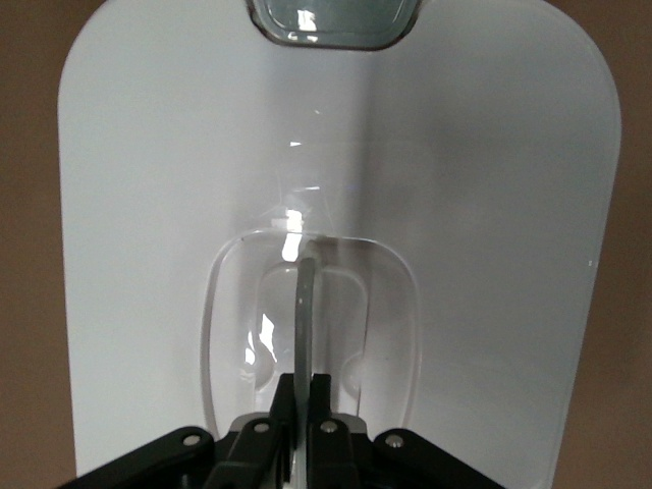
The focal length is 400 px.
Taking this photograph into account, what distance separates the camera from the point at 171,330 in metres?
0.193

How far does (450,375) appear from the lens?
0.202 m

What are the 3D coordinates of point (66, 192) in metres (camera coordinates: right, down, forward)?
(-0.120, -0.026, 0.179)

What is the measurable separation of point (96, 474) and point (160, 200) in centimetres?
11.7

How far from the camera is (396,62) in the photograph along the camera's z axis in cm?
17.2

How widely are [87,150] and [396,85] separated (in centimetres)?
14.1

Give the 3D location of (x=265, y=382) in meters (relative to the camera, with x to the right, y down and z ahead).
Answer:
(-0.032, 0.068, 0.200)

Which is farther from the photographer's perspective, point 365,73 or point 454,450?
point 454,450

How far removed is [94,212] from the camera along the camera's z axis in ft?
0.595

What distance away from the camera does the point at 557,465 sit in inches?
8.49

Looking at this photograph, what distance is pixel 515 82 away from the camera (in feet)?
0.575

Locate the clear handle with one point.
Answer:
(305,306)

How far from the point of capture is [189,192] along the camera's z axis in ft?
0.592

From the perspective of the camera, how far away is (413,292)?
19.2cm

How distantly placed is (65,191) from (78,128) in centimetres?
2.9

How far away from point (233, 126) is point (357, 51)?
63mm

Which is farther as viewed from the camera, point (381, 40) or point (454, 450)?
point (454, 450)
